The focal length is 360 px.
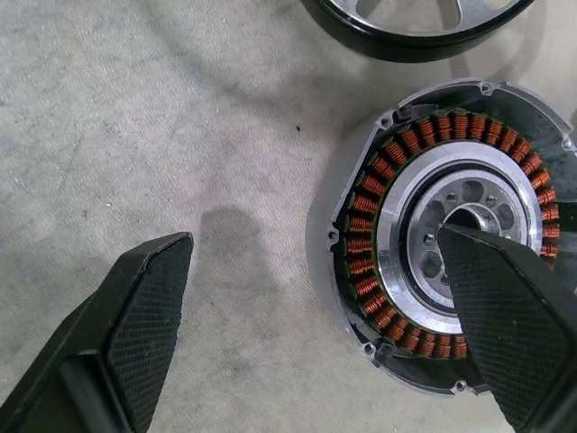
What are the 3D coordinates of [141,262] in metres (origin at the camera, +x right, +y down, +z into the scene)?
(-0.029, 0.009, 0.070)

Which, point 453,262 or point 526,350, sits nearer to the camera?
point 526,350

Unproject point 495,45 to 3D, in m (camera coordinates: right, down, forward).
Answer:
(0.081, -0.066, 0.138)

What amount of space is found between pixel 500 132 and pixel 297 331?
3.79 inches

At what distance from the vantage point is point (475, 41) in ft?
0.379

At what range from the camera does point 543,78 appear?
14.2 centimetres

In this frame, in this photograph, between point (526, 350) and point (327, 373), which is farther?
point (327, 373)

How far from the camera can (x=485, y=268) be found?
0.079 m

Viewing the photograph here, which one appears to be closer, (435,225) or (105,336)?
(105,336)

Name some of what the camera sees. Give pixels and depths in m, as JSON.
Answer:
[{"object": "housing", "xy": [332, 236], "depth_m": 0.104}]

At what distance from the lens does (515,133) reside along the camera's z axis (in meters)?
0.120

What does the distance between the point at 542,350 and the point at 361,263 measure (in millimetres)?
53

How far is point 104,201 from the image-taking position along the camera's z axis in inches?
4.30

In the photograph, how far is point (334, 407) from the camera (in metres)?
0.126

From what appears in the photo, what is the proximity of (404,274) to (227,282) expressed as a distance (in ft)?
0.185

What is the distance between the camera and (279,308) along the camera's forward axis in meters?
0.121

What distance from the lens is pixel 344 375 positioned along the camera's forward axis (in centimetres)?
12.7

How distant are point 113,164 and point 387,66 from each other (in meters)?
0.101
